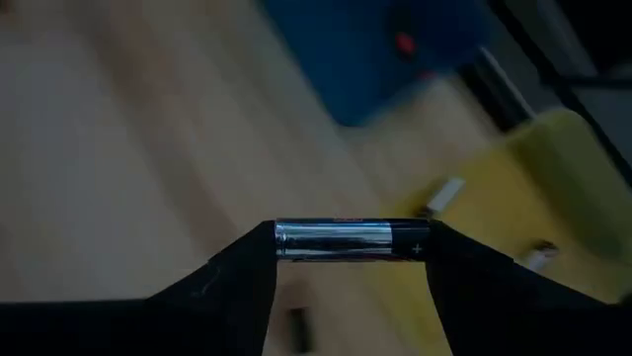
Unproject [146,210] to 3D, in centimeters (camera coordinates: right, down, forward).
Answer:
(-13.3, 2.4, 24.5)

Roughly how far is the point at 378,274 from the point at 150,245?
0.582ft

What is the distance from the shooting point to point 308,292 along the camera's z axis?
0.246 m

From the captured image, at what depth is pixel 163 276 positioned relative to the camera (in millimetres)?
238

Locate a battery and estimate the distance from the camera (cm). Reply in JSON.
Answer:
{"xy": [351, 240], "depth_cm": 9.1}

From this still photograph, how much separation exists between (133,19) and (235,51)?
91mm

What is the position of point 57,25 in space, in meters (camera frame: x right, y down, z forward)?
(-0.218, -0.128, 0.265)

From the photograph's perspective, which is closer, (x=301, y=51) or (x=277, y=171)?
(x=277, y=171)

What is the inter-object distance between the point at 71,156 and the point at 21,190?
0.136 ft

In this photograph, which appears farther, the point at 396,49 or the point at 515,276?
the point at 396,49

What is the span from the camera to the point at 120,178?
0.248 m

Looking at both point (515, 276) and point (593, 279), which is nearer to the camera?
point (515, 276)

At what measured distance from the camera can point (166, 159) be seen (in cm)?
25.5

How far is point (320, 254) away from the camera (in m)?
0.092

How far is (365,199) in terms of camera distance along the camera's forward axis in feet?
0.874

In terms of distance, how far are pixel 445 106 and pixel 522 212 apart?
114mm

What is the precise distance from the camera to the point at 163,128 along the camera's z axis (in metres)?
0.259

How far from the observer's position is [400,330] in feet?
0.812
